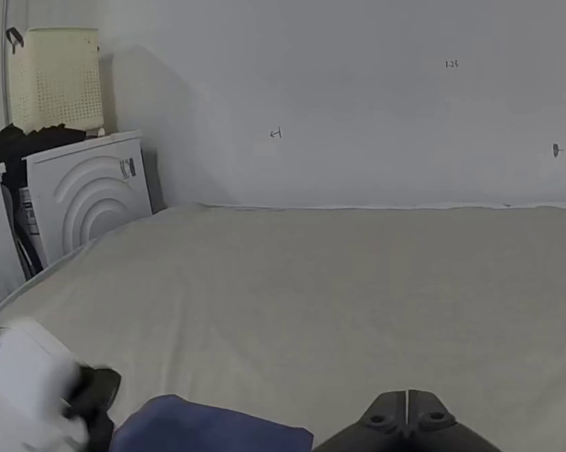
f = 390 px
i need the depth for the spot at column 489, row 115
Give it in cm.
Looks like 106.0 cm.
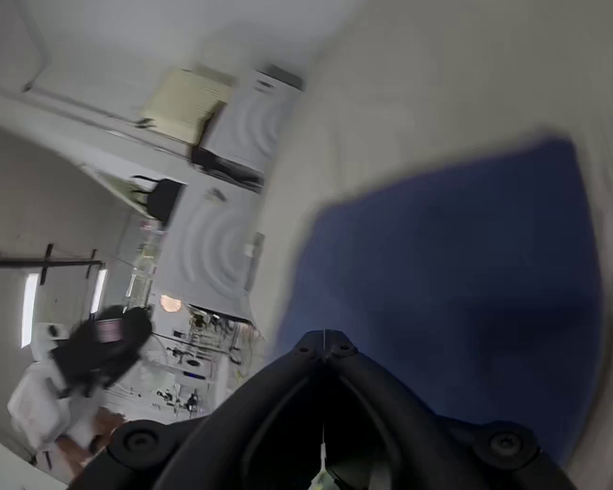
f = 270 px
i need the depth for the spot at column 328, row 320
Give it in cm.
Looks like 24.5 cm.
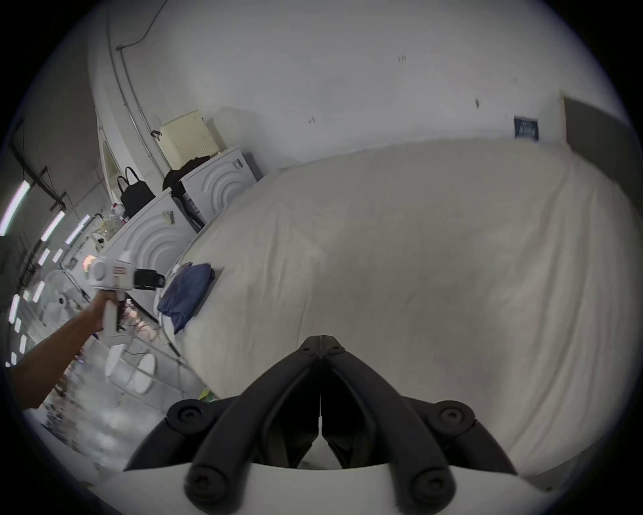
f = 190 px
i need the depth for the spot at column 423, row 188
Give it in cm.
Looks like 40.3 cm.
